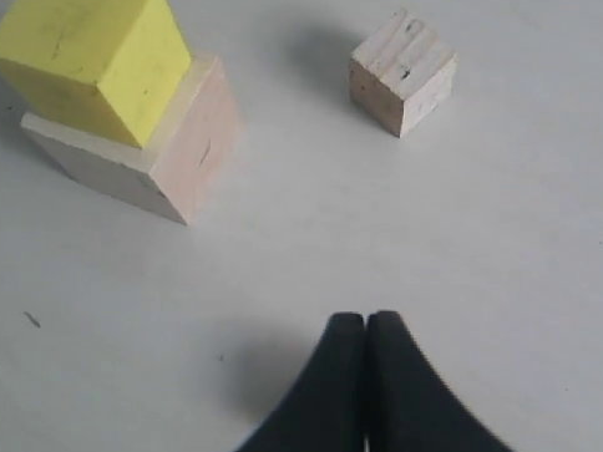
In this photo, of the yellow cube near column 90, row 44 and the small cube near column 403, row 67, the one closer to the camera is the yellow cube.
Measured across, the small cube near column 403, row 67 comes to seven centimetres.
